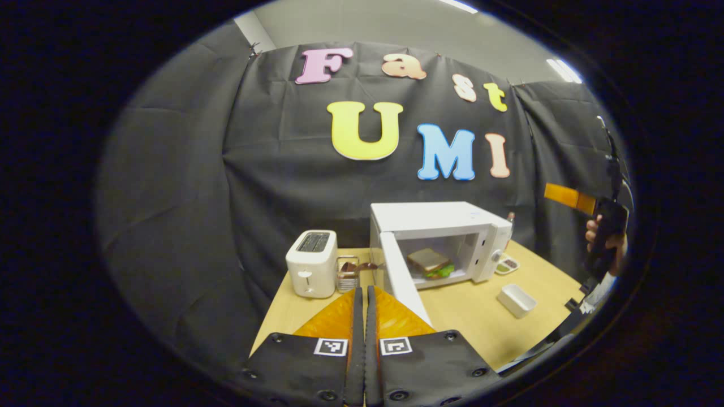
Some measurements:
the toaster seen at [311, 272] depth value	468 mm
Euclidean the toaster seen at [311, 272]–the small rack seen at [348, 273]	127 mm
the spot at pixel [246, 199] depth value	709 mm
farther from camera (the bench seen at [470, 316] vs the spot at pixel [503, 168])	The spot at pixel [503, 168]
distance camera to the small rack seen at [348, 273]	542 mm
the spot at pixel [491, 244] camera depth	471 mm
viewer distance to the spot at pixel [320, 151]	742 mm
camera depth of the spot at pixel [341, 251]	812 mm
